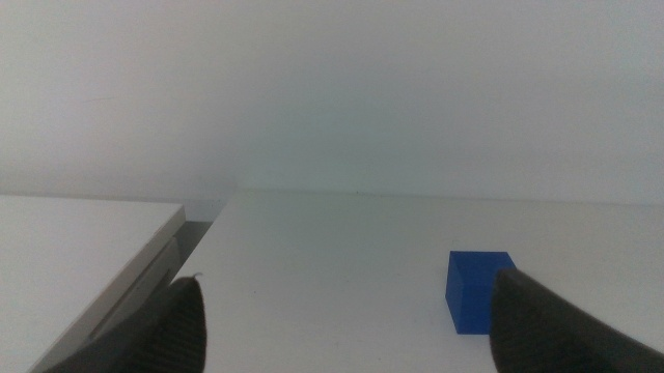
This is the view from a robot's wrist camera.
Q1. how far from the blue cube at pixel (473, 267) are the gripper tips right now
Use m.
A1. 0.305

